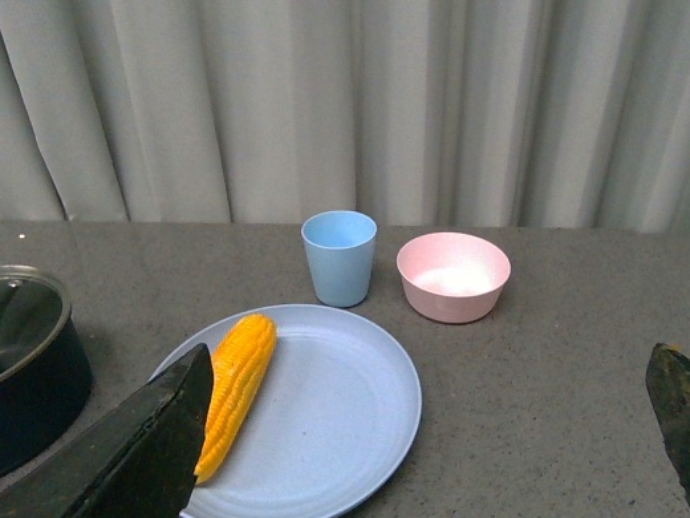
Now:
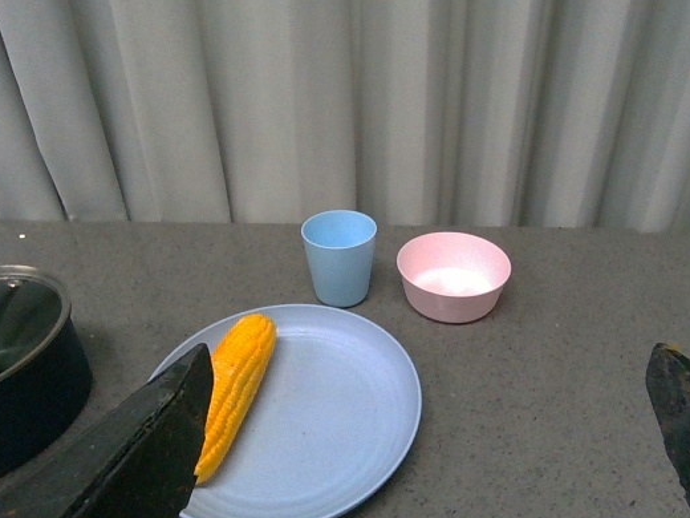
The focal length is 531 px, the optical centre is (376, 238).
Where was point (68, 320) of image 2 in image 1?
[68, 321]
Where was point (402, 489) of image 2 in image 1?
[402, 489]
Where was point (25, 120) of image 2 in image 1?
[25, 120]
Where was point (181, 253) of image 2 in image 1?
[180, 253]
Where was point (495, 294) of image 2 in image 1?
[495, 294]
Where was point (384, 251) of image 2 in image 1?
[383, 252]
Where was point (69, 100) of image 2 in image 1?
[69, 100]
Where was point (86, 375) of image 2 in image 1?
[87, 375]
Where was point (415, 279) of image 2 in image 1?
[415, 279]
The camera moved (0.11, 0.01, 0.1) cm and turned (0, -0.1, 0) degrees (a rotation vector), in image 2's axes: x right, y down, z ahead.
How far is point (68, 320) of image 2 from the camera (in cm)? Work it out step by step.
Match in image 1: (68, 321)
Lens distortion: small
Corrected for the turn = (68, 321) rotated by (0, 0.1, 0) degrees = (69, 321)
Disparity in x = 69 - 68 = 1 px, too small to triangulate
Depth: about 42.7 cm
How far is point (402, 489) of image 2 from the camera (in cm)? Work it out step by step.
Match in image 1: (402, 489)
Lens distortion: small
Corrected for the turn = (402, 489) rotated by (0, 0.1, 0) degrees = (403, 489)
Disparity in x = 403 - 402 = 1 px, too small to triangulate
Depth: about 37.9 cm
